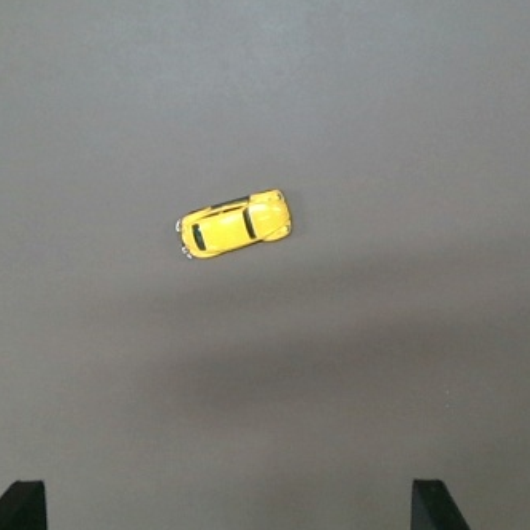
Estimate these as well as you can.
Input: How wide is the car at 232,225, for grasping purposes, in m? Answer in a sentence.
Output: I'd put it at 0.044 m.
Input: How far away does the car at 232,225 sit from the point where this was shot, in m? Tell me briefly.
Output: Approximately 0.580 m.
